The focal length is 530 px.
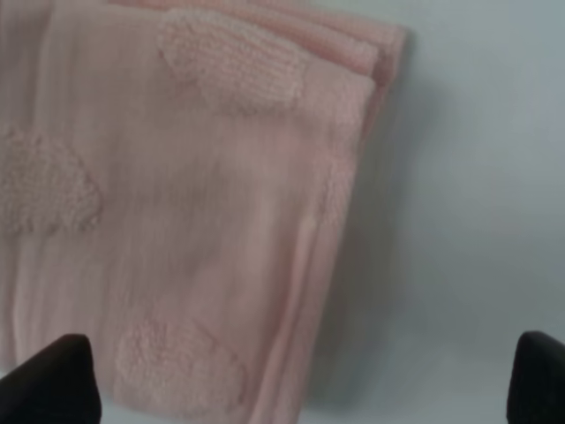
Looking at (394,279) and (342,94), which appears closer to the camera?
(342,94)

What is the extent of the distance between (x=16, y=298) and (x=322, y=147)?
0.302 feet

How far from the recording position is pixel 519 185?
0.15 m

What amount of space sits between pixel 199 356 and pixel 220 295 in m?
0.02

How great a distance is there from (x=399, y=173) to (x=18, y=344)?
116 mm

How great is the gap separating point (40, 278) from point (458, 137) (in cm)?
12.0

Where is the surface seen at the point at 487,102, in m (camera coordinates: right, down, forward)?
(0.056, -0.030, 0.145)

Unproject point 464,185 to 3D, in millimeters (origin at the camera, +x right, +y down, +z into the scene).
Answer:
(52, -8, 151)

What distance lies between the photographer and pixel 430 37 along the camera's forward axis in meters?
0.14

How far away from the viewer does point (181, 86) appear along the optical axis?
13.3 centimetres

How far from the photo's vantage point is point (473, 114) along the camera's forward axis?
0.15 meters

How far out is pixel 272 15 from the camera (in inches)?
5.58

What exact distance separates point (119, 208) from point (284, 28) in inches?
2.54

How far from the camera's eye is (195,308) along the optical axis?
0.14 m

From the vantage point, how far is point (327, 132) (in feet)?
0.43

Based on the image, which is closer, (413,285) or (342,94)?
(342,94)

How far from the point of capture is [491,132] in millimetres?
147

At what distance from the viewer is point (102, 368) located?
5.70 inches

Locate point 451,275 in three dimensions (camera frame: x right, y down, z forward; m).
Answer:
(0.050, 0.017, 0.157)
